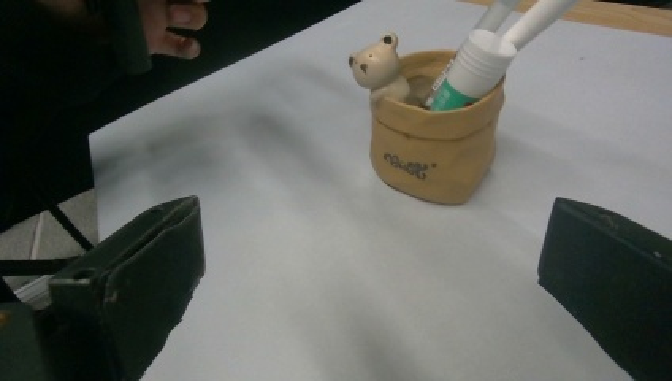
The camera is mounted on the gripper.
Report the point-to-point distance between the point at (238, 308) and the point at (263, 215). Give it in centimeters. 7.6
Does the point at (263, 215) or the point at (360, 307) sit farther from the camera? point at (263, 215)
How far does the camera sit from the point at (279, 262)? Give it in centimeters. 23.3
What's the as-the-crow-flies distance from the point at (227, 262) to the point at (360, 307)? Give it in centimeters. 10.3
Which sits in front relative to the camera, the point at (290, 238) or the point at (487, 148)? point at (487, 148)
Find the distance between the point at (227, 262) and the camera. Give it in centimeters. 24.4
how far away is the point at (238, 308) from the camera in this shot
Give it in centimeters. 21.6
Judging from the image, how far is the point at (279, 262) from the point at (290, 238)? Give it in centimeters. 2.0
